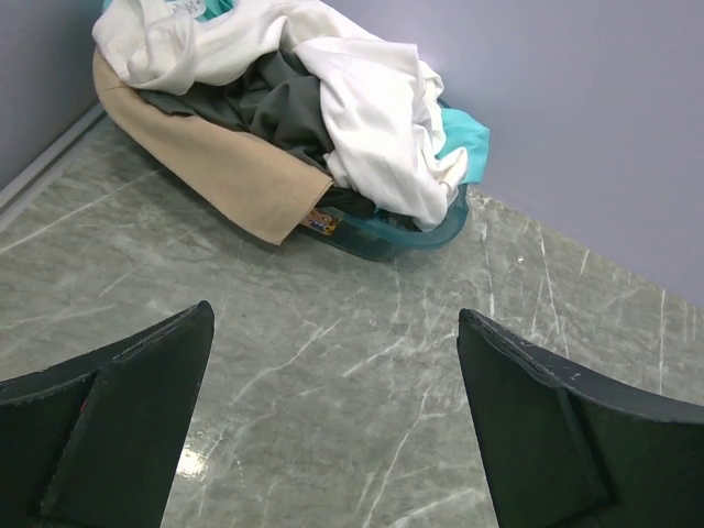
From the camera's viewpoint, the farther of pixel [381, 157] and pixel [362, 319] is pixel [362, 319].
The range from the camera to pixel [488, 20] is 0.457m.
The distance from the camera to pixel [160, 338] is 0.111m.
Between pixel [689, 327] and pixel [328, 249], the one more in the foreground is pixel [328, 249].
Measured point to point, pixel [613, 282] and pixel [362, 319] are 0.423m apart.
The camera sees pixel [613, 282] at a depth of 0.628m.
